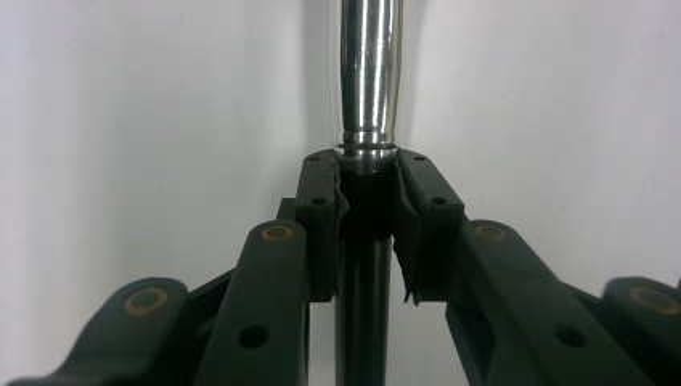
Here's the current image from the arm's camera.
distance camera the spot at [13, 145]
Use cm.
11 cm
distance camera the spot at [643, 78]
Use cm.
12 cm
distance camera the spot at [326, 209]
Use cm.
8 cm
